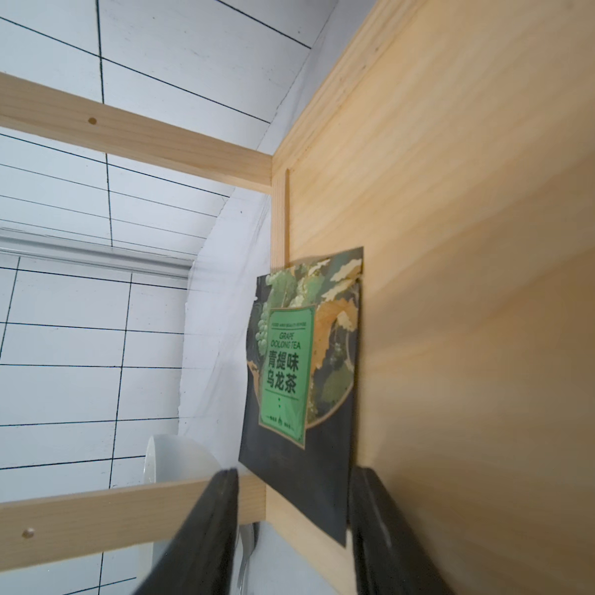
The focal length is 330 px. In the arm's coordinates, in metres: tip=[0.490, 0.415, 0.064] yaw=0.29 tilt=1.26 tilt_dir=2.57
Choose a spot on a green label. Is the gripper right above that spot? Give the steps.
Green label: pixel (285, 377)
Going straight down, the gripper lands at: (346, 483)
Offset right in the image ≈ -0.036 m
Offset up in the image ≈ 0.034 m
Image right, in the arm's axes = (cos(yaw), sin(yaw)) = (cos(0.29), sin(0.29)) = (0.958, 0.286)
Image up, in the arm's axes = (-sin(yaw), cos(yaw)) = (-0.286, 0.958)
Move = offset right · image right + offset up · image up = -0.036 · (0.958, 0.286) + 0.034 · (-0.286, 0.958) = (-0.044, 0.022) m
Goal = tip + move = (0.490, 0.415) + (-0.044, 0.022) = (0.446, 0.437) m
Length of the move = √((-0.044)² + 0.022²) = 0.049 m
Lined up (within 0.02 m)? 0.049 ≥ 0.02, so no
